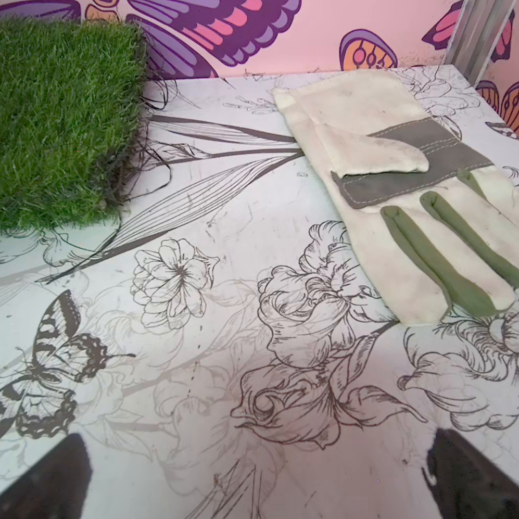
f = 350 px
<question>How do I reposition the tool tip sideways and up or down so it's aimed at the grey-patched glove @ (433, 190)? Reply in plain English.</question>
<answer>Slide 0.123 m right and 0.013 m up.</answer>
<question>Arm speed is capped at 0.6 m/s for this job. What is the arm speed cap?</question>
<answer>The arm speed cap is 0.6 m/s.</answer>
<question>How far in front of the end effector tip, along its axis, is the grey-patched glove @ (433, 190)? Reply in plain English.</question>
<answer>Looks like 0.182 m.</answer>
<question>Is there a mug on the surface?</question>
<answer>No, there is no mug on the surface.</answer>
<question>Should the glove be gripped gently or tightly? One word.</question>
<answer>Gently</answer>
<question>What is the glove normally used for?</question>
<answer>It is normally worn to protect a hand during work.</answer>
